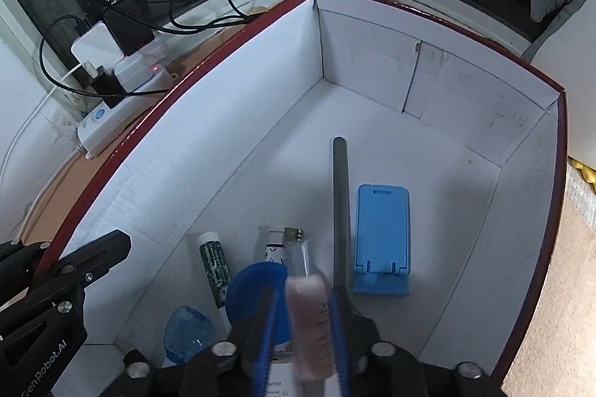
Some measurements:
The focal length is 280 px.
Query: To give the green tube more sideways clearance from the pink bottle at pixel (309, 330), which way should the green tube be slid in the image, right or left?
Result: Left
Query: One statement says the box at pixel (528, 220) is right of the image centre; another says it is left. Which should be accepted, the first or the second?
Result: The first
Query: If the pink bottle at pixel (309, 330) were nudged slightly to the right in the image, would the gap between it and the green tube in the photo shrink?
Result: No
Query: Which of the green tube or the pink bottle at pixel (309, 330) would a ball rolled straight from the camera at constant speed hit first, if aimed at each in turn?
Result: The pink bottle
